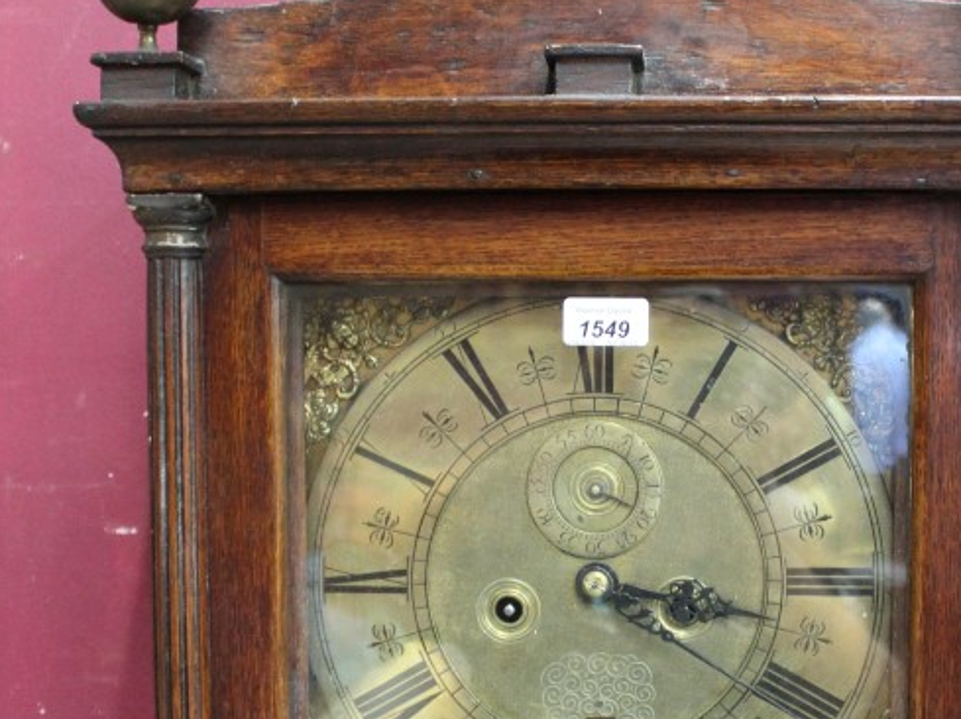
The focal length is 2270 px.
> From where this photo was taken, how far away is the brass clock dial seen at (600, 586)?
111.6 cm.
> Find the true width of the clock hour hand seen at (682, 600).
2.3 cm.
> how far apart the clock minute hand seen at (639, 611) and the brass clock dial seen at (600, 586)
2.3 cm.
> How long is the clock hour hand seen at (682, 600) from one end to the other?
9.3 cm.
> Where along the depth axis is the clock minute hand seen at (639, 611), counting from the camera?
111.8 cm.
